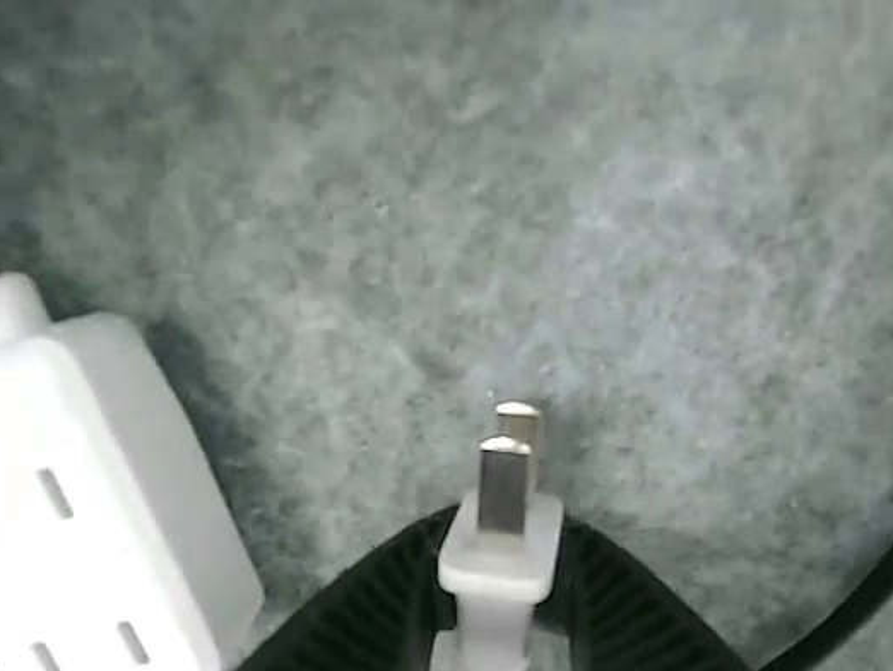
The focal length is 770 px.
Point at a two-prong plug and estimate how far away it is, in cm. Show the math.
Pixel: (505, 497)
Edge pixels: (438, 571), (547, 593)
Apparent size = √((547 − 438)² + (593 − 571)²) = 111 px
True size ≈ 1.5 cm
Depth = focal length × true size / apparent size = 770 × 1.5 / 111 = 10.4 cm
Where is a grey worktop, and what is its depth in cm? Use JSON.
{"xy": [762, 206], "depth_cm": 10.1}
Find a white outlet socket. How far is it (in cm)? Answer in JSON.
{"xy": [98, 514], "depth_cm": 9.3}
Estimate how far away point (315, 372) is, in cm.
10.8
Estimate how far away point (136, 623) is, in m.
0.099
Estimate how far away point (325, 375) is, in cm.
10.9
